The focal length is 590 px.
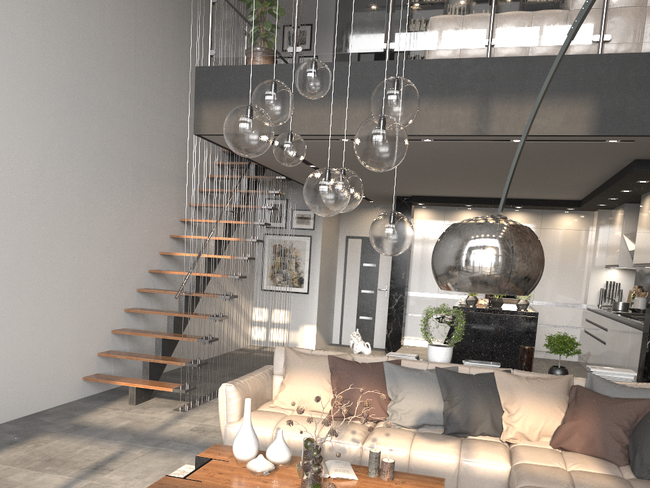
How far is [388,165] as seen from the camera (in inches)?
104

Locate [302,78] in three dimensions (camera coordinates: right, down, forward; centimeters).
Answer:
(-10, -71, 274)

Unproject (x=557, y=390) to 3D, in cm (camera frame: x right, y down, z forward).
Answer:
(167, 104, 415)

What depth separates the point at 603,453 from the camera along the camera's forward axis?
3.66m

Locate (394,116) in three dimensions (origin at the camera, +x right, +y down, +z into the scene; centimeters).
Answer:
(32, -58, 290)

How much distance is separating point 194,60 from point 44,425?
5.12 metres

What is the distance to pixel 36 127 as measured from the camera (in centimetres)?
540

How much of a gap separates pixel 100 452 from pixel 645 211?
6.23 m

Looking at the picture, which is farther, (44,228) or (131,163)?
(131,163)

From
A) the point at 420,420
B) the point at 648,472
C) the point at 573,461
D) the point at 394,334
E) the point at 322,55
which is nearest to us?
the point at 648,472

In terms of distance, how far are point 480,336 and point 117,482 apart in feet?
13.7

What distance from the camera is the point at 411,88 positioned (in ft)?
9.52

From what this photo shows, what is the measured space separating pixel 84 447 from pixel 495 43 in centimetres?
460

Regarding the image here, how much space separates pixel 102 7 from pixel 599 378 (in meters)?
5.73

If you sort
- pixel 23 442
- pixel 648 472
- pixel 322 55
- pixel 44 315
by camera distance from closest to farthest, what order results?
pixel 648 472 → pixel 23 442 → pixel 44 315 → pixel 322 55

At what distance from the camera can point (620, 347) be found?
21.0 ft

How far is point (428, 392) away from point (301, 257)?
20.0 ft

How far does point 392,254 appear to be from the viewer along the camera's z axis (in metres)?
3.19

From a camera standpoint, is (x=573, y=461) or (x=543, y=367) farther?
(x=543, y=367)

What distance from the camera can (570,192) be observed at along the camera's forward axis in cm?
802

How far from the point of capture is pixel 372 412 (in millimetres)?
4302

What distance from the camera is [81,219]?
5957 mm

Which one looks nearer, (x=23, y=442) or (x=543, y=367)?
(x=23, y=442)
